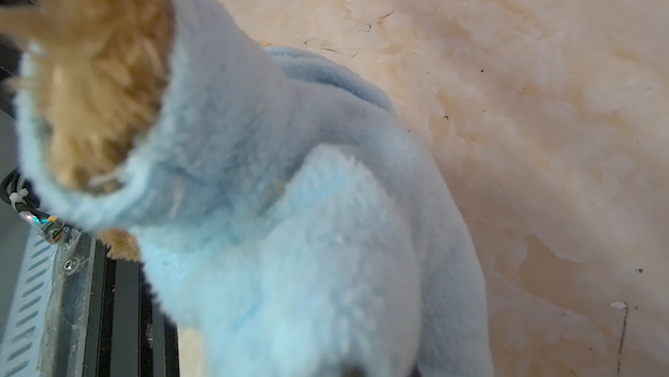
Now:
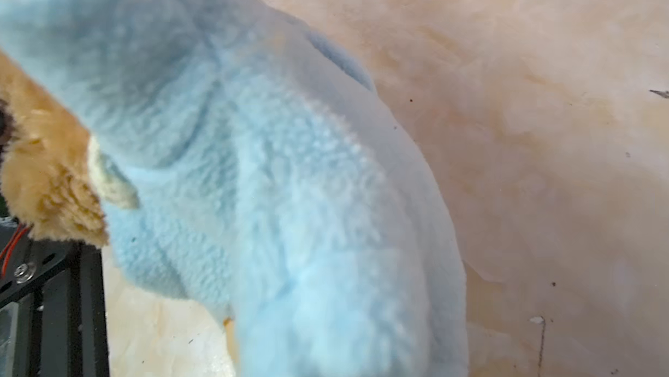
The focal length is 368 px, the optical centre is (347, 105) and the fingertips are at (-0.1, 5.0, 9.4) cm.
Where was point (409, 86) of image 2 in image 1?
[480, 56]
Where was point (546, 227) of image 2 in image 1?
[633, 211]
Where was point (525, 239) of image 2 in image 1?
[608, 221]
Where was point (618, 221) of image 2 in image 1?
out of view
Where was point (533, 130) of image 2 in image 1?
[622, 109]
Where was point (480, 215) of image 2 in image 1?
[556, 191]
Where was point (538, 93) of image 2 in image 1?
[629, 71]
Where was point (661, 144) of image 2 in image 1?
out of view
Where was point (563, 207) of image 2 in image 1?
[655, 192]
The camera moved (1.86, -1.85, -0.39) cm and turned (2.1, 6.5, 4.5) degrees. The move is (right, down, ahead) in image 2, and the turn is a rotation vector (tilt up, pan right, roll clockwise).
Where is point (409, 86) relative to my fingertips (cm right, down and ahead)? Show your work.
In image 1: (480, 56)
Lens distortion: small, but non-square pixels can throw off triangulation
Depth by eye ≈ 33.0 cm
Right of the camera = (x - centre x) * depth / focal length = (409 - 347) * 33.0 / 368 = 5.6 cm
Down from the camera = (y - centre y) * depth / focal length = (86 - 105) * 33.0 / 368 = -1.7 cm
From the fingertips = (right, down, depth) - fingertips = (5.6, -1.7, 33.0) - (-0.1, 5.0, 9.4) = (5.7, -6.7, 23.6) cm
Between the fingers? no
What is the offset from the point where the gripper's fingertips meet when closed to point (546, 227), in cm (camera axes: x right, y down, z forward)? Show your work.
In image 1: (633, 211)
Lens distortion: small
Corrected for the turn = (633, 211) rotated by (-2.1, -6.5, -4.5) degrees = (581, 197)
Shift in x = 581 - 546 = 35 px
Pixels from centre = 581 - 347 = 234 px
Depth = (focal length * move right - pixels from centre * move ahead) / shift = (368 * 1.86 - 234 * (-0.39)) / 35 = (684.48 - (-91.26)) / 35 = 775.74 / 35 = 22.2 cm
Right of the camera ≈ 12.1 cm
Down from the camera ≈ 6.9 cm
From the fingertips = (right, down, depth) - fingertips = (12.1, 6.9, 22.2) - (-0.1, 5.0, 9.4) = (12.2, 1.9, 12.8) cm
Between the fingers? no
